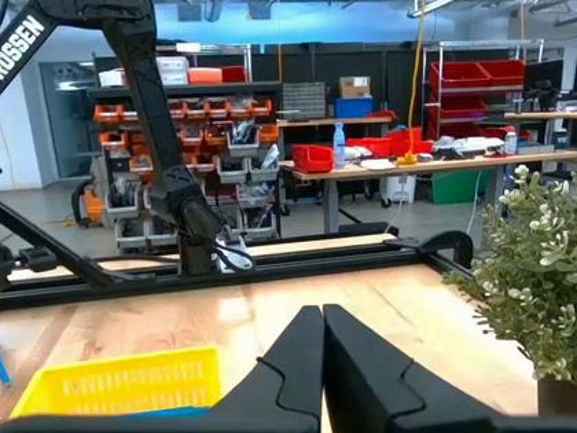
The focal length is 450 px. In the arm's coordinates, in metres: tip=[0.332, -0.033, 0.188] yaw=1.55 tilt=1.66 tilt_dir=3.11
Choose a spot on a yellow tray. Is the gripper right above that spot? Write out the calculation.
Yellow tray: at (162, 380)
Spot straight below the gripper: below the picture
Gap right in the picture: about -0.119 m
Gap up in the picture: about 0.239 m
Picture right, in the arm's axes = (cos(yaw), sin(yaw)) = (cos(1.55), sin(1.55)) = (0.021, 1.000)
Picture up, in the arm's axes = (-sin(yaw), cos(yaw)) = (-1.000, 0.021)
Move = gap right * picture right + gap up * picture up = -0.119 * (0.021, 1.000) + 0.239 * (-1.000, 0.021) = (-0.241, -0.114) m
New position = tip + move = (0.332, -0.033) + (-0.241, -0.114) = (0.091, -0.147) m
Length of the move = sqrt((-0.241)^2 + (-0.114)^2) = 0.267 m
Lined up (within 0.02 m)? 0.267 >= 0.02, so no
